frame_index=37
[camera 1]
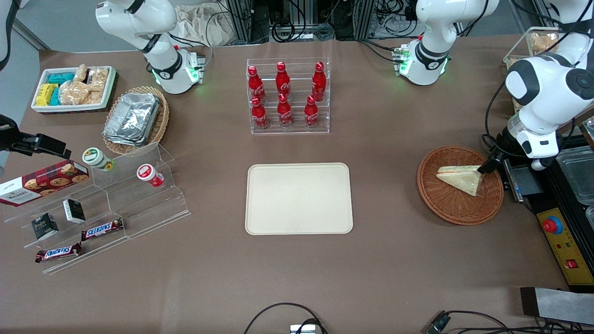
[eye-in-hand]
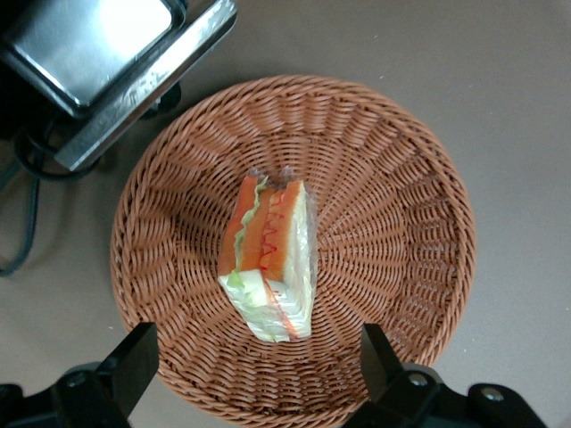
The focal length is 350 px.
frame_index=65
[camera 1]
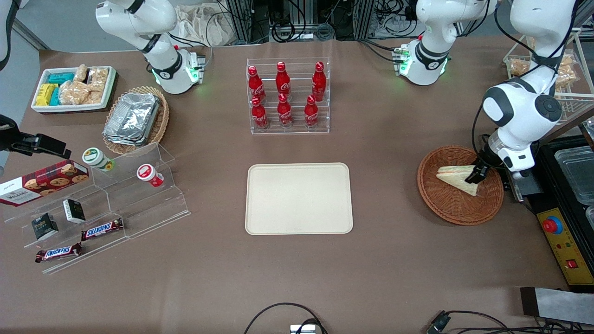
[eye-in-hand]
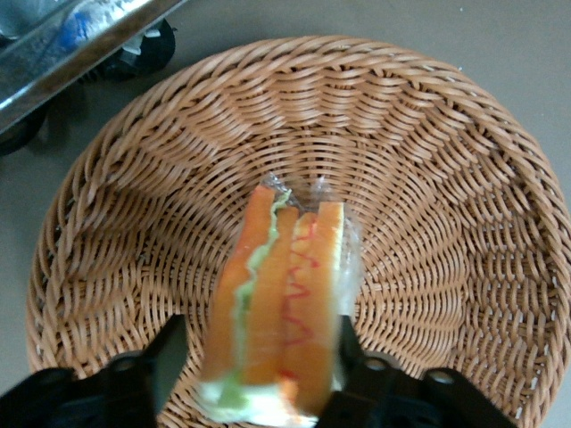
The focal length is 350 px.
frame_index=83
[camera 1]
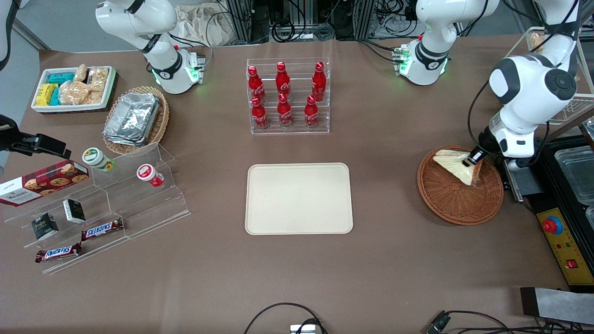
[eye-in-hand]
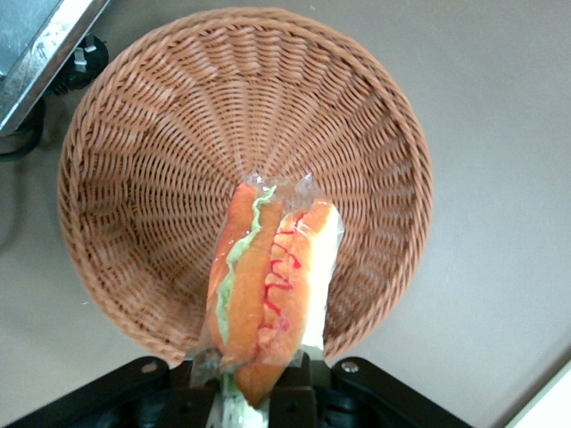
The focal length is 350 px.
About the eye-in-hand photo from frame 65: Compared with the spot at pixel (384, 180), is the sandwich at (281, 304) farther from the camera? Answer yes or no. No
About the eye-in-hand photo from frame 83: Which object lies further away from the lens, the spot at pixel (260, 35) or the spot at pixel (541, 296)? spot at pixel (541, 296)
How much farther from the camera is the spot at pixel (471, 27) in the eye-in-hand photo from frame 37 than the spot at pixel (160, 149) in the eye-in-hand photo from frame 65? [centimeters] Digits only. 14.6
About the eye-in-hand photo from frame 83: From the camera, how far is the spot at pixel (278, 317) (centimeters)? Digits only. 11.5
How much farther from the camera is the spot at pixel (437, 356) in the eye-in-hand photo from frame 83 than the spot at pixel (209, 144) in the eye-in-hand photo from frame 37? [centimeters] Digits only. 9.0
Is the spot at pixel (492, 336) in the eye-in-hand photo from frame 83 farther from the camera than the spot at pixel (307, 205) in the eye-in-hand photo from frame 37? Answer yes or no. Yes
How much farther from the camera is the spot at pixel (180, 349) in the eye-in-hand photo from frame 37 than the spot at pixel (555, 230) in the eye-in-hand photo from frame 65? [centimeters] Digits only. 11.0
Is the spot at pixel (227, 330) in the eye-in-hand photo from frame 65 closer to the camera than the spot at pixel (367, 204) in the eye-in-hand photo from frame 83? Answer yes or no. Yes
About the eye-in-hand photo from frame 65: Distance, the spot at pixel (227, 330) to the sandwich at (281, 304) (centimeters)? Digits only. 2.1
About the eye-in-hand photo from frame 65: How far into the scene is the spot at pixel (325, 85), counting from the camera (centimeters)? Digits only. 17.9
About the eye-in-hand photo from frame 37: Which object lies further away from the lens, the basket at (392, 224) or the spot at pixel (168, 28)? basket at (392, 224)
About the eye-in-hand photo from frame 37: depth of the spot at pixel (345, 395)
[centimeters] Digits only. 30.5
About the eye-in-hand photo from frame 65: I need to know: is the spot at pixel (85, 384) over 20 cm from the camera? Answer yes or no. No
